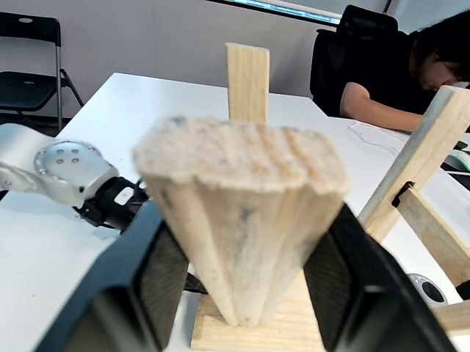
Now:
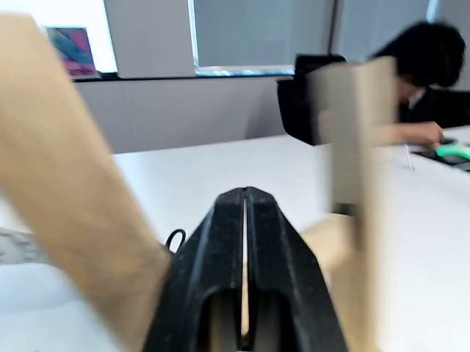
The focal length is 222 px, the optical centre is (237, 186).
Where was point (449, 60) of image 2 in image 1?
out of view
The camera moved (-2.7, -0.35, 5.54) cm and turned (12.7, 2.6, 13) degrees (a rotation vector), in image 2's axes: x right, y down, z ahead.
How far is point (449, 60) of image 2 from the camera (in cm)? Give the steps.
In image 1: out of view, so can't triangulate
Estimated depth ≈ 68.9 cm
